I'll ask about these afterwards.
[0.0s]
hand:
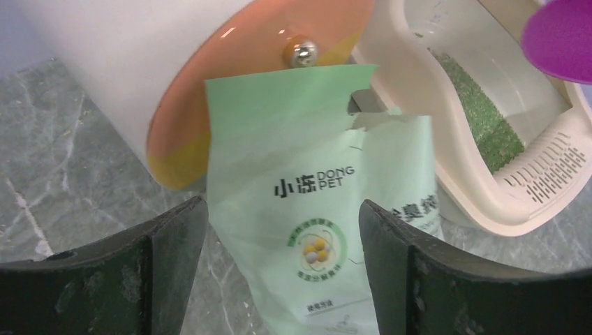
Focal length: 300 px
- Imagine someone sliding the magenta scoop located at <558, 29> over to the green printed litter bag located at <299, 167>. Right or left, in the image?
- Left
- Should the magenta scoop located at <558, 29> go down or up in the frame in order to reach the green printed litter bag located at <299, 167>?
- Down
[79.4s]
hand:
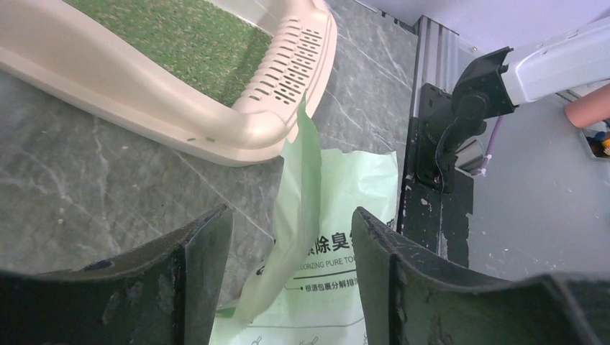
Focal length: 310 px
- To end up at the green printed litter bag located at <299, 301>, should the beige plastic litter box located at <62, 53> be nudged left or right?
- Right
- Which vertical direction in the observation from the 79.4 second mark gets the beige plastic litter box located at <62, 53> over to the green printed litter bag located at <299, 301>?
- Down
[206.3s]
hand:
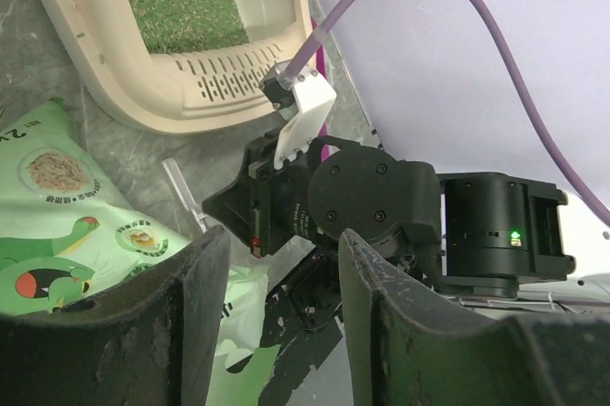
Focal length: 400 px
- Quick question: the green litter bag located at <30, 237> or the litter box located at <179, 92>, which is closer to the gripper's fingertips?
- The green litter bag
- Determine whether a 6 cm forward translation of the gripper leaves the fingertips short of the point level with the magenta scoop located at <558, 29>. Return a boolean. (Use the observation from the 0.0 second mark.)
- True
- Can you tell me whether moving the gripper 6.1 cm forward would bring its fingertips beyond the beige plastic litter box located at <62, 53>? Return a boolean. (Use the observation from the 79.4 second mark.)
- False
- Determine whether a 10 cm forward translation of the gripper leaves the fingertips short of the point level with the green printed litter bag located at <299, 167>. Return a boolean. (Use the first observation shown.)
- False
